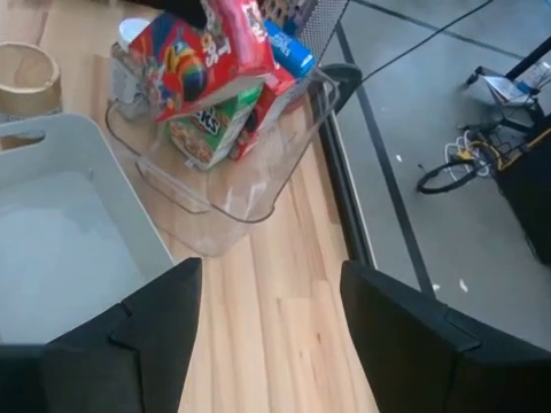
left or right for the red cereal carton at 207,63 left
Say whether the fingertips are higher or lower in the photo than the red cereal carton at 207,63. lower
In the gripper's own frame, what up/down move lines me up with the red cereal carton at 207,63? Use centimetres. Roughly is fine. 6 cm up
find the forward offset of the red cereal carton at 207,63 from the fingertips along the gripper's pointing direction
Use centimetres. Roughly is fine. 19 cm
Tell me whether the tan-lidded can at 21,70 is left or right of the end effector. left
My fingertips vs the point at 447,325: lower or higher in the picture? higher
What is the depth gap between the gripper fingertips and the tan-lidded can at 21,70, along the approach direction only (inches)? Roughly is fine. 9 in
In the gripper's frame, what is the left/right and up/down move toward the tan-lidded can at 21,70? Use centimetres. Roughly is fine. 20 cm left / 6 cm up
